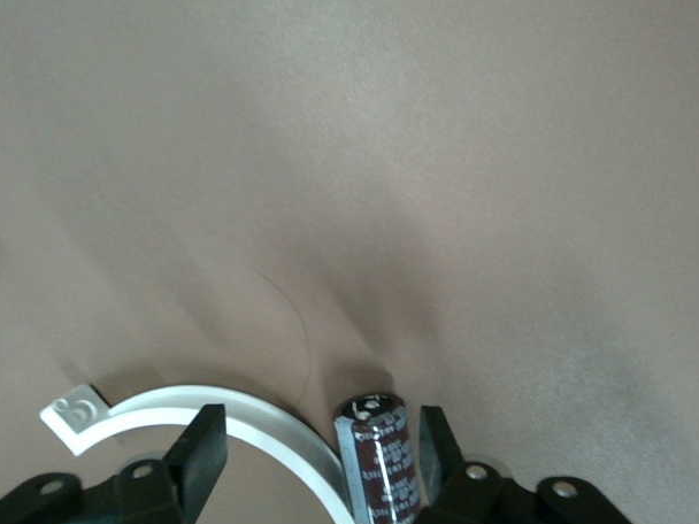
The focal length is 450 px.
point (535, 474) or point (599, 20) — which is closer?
point (599, 20)

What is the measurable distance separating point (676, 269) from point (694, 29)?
87 mm

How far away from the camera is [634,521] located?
0.186 m

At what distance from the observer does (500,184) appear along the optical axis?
0.576ft

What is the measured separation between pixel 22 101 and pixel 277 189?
0.408 ft

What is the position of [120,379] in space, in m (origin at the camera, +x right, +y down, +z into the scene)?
(-0.110, 0.057, 0.212)

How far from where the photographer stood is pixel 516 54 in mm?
169

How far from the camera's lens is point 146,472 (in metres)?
0.111

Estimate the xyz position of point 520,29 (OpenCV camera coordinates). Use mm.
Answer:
(64, -87, 167)

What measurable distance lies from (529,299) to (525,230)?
0.092 ft

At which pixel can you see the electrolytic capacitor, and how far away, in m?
[379,461], 0.171 m

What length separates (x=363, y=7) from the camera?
0.174 metres

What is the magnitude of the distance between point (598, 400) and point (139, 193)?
21.5 centimetres

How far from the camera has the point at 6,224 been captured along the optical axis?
21.0cm

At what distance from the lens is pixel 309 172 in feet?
0.610

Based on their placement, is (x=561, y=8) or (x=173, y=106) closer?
(x=561, y=8)

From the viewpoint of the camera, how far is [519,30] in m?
0.168
